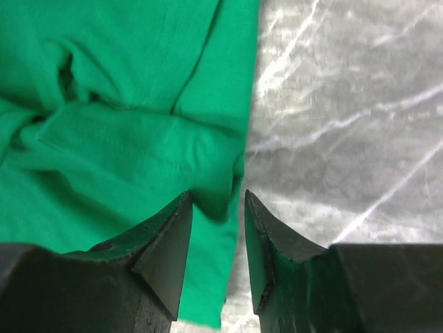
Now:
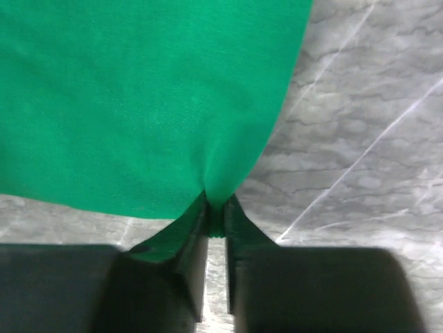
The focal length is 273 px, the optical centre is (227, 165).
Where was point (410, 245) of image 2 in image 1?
out of view
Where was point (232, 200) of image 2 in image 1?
on the gripper
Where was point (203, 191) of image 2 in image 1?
moved
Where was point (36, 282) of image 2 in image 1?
on the gripper
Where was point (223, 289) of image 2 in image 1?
out of view
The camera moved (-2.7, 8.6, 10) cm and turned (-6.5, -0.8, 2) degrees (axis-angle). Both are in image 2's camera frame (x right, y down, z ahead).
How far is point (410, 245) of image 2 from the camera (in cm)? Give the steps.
Same point in image 1: out of view, so can't triangulate
Estimated depth ≈ 14.7 cm
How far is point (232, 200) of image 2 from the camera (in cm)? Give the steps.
Same point in image 1: it moves with the camera, so can't triangulate
Estimated depth ≈ 12.9 cm
